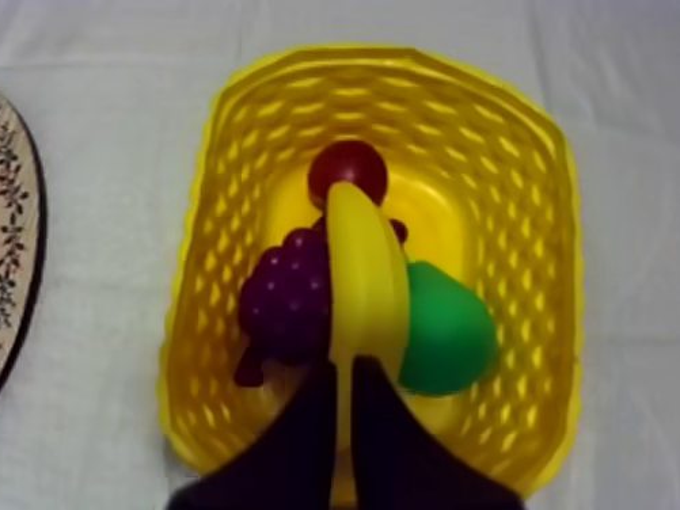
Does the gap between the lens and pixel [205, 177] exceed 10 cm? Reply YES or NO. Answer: YES
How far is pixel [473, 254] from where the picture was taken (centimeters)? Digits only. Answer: 32.8
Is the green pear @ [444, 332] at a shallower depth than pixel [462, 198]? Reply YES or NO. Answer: YES
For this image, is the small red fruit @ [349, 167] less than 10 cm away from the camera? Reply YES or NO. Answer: NO
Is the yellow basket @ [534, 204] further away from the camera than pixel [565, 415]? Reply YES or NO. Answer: YES
